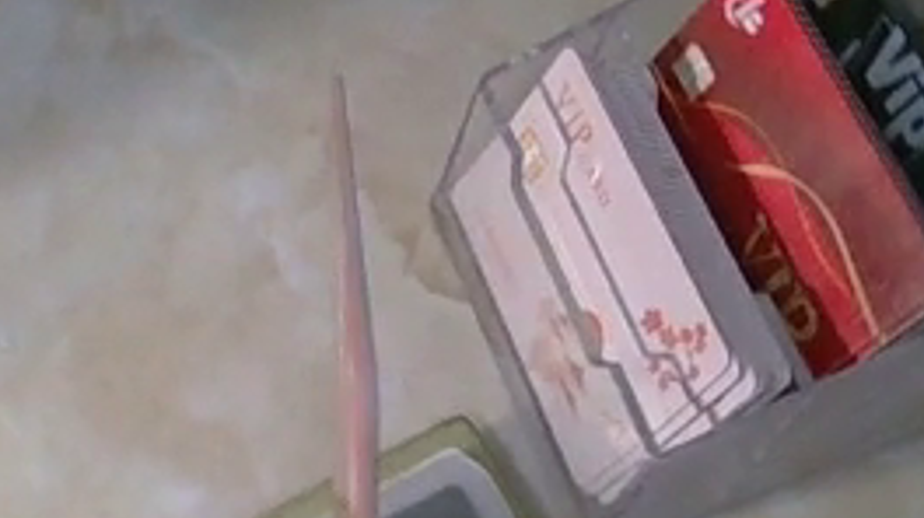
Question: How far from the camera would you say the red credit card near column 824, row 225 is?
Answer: Approx. 28 cm.

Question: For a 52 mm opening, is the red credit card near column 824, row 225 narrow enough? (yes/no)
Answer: Yes.

